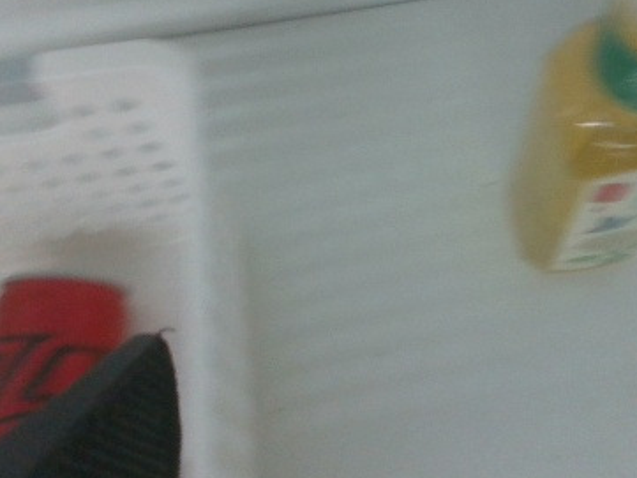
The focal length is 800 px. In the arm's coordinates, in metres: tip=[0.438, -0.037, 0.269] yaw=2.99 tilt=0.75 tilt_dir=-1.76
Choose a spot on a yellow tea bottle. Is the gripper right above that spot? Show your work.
Yellow tea bottle: pixel (634, 127)
Going straight down, the gripper lands at: (395, 463)
Offset right in the image: about 0.078 m
Offset up in the image: about 0.095 m
Image right, in the arm's axes = (cos(yaw), sin(yaw)) = (cos(2.99), sin(2.99)) = (-0.989, 0.151)
Image up, in the arm's axes = (-sin(yaw), cos(yaw)) = (-0.151, -0.989)
Move = offset right * image right + offset up * image up = 0.078 * (-0.989, 0.151) + 0.095 * (-0.151, -0.989) = (-0.091, -0.082) m
Goal = tip + move = (0.438, -0.037) + (-0.091, -0.082) = (0.347, -0.119) m
Length of the move = sqrt((-0.091)^2 + (-0.082)^2) = 0.122 m
Lined up (within 0.02 m)? 0.122 >= 0.02, so no
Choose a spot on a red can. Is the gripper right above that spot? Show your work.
Red can: pixel (43, 365)
Going straight down, the gripper lands at: (395, 463)
Offset right in the image: about -0.134 m
Offset up in the image: about 0.035 m
Image right, in the arm's axes = (cos(yaw), sin(yaw)) = (cos(2.99), sin(2.99)) = (-0.989, 0.151)
Image up, in the arm's axes = (-sin(yaw), cos(yaw)) = (-0.151, -0.989)
Move = offset right * image right + offset up * image up = -0.134 * (-0.989, 0.151) + 0.035 * (-0.151, -0.989) = (0.127, -0.055) m
Goal = tip + move = (0.438, -0.037) + (0.127, -0.055) = (0.565, -0.092) m
Length of the move = sqrt(0.127^2 + (-0.055)^2) = 0.138 m
Lined up (within 0.02 m)? 0.138 >= 0.02, so no
